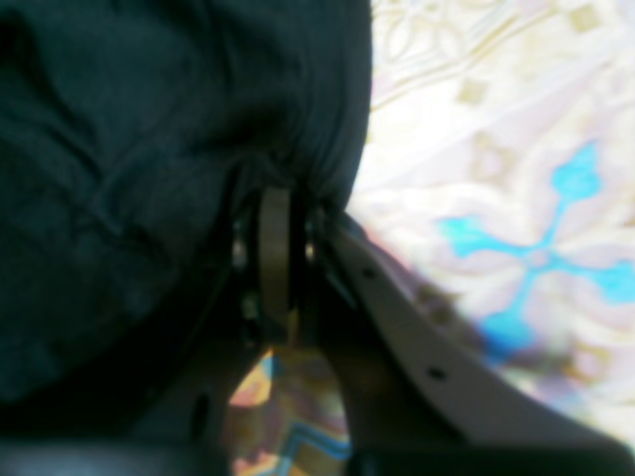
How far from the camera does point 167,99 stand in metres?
0.12

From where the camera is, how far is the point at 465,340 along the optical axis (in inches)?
4.45

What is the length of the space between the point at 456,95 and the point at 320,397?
104 mm

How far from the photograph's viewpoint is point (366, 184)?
0.12 m

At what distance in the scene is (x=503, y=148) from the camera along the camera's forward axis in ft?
0.36

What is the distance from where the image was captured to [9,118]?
0.14 m

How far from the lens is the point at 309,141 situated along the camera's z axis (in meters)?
0.11

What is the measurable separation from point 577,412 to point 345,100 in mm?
111

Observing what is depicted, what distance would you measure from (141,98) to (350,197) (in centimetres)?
8.4

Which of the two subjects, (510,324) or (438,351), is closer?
(438,351)

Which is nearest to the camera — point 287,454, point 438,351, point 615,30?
point 438,351

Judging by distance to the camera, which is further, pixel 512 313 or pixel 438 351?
pixel 512 313

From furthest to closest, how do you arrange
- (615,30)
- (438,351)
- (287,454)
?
(287,454) > (615,30) > (438,351)

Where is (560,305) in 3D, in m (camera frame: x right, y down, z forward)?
(0.068, 0.019, 0.108)

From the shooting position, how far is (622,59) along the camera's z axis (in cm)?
10.3

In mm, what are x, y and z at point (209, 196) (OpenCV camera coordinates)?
(-37, -14, 122)

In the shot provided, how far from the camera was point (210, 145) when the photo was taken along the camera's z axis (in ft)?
0.40

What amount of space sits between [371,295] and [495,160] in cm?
6.3

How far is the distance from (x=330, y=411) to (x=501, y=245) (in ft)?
0.25

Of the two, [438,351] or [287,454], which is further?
[287,454]

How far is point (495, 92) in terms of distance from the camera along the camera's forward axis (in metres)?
0.11

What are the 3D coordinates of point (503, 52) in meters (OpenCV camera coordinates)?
(0.053, -0.053, 0.109)

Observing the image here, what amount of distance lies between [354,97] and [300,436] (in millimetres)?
113
